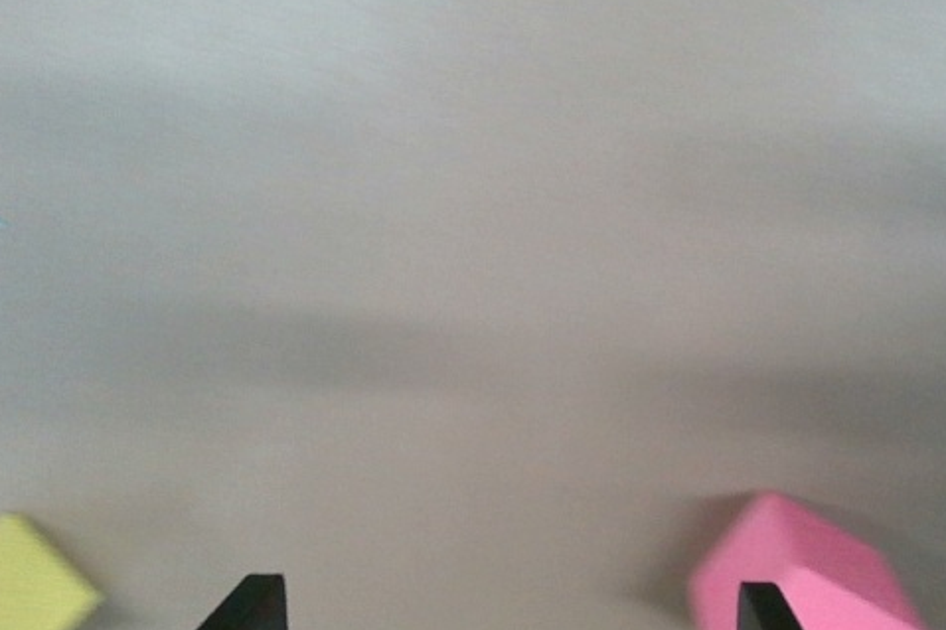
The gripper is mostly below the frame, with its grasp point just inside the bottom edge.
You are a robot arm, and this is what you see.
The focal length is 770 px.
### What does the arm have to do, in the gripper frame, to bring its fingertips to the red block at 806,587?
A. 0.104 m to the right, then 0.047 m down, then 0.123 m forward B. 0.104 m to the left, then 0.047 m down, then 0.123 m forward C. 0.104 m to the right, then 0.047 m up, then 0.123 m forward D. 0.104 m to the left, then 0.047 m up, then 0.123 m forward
A.

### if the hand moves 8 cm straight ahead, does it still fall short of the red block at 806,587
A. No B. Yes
B.

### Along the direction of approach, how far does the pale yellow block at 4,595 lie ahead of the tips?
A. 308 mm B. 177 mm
B.

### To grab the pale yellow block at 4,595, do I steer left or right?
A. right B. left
B.

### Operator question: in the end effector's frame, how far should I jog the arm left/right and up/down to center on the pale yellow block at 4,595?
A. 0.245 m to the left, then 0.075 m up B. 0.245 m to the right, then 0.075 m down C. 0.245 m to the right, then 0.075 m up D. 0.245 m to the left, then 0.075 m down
D.

